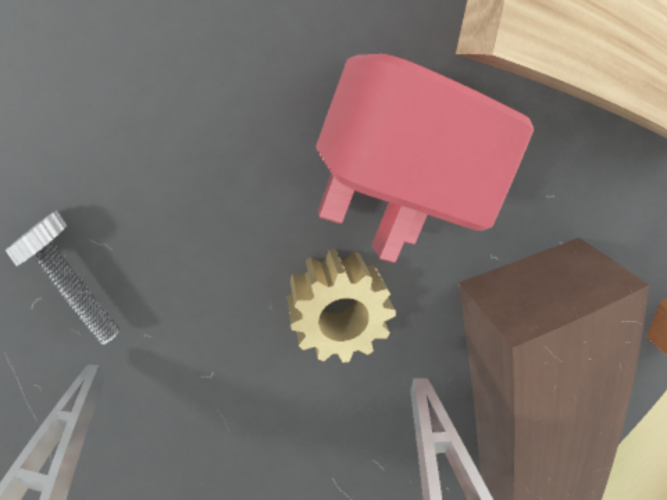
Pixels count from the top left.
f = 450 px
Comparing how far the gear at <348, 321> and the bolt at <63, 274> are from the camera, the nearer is the bolt.
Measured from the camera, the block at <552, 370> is 12.0 centimeters away.
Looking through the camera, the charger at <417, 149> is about 8.5 centimeters away.
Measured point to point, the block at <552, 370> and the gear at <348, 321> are 6.4 centimeters apart.
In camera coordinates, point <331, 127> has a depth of 10.2 centimeters.
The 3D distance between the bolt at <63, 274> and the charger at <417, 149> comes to 10.0 centimeters.
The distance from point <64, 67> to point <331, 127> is 7.6 centimeters.
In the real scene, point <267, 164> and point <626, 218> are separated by 13.5 centimeters, point to point.
